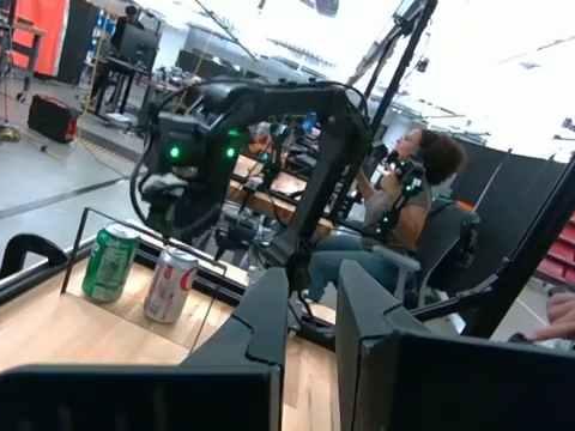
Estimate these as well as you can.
depth reading for the point at x=101, y=246:
57 cm
depth reading for the point at x=119, y=201:
318 cm
depth reading for the point at x=484, y=132:
460 cm
depth reading for the point at x=325, y=43:
479 cm
depth reading for the point at x=332, y=222:
179 cm
depth reading for the point at x=542, y=234:
72 cm
the point at x=325, y=43 → the point at x=484, y=132 length:
212 cm
